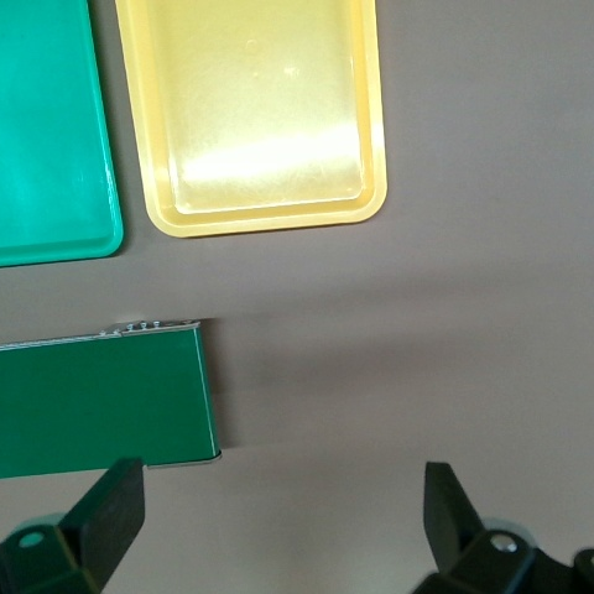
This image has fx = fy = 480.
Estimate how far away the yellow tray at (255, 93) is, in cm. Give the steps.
Actual size ≈ 26.3 cm
Edges: (133, 119), (380, 102)
Apparent size = √((380 - 133)² + (119 - 102)²) = 248 px
Depth = focal length × actual size / apparent size = 480 × 26.3 / 248 = 50.9 cm
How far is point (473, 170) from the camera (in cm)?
54.0
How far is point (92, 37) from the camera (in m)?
0.500
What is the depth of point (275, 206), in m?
0.549
